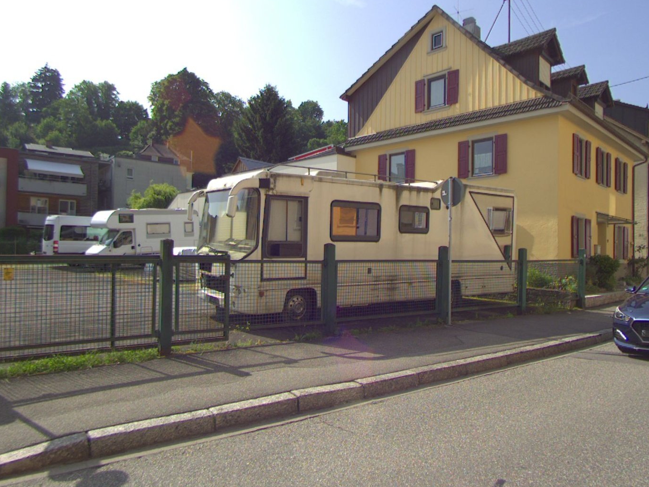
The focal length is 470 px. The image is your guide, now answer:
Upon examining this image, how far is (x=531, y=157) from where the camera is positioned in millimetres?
15850

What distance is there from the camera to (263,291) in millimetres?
8801

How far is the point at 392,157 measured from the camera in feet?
64.5

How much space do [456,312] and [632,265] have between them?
59.6ft

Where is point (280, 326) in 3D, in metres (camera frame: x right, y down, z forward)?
(-0.85, 1.54, 9.02)

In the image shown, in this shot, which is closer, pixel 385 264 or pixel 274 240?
pixel 274 240

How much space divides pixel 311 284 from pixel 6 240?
3817cm

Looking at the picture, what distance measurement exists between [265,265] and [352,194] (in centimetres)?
255

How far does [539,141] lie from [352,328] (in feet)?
35.0

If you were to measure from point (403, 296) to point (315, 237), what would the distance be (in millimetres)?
2982

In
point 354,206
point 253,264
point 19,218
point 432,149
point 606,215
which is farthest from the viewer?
point 19,218

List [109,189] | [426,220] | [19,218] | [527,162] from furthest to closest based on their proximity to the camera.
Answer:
[109,189], [19,218], [527,162], [426,220]

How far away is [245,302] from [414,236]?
4.61m

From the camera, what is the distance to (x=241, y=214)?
11.0 m

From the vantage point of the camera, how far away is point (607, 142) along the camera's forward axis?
19.9 metres

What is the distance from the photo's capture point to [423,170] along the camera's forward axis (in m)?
18.6

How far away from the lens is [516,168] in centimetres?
1617

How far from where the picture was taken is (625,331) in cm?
852

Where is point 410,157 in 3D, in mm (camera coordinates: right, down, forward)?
(3404, -3260, 18894)

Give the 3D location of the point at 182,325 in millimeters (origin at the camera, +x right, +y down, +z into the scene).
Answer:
(-2720, 1500, 8731)

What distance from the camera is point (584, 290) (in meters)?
14.6

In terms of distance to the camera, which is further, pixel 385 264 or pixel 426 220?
pixel 426 220
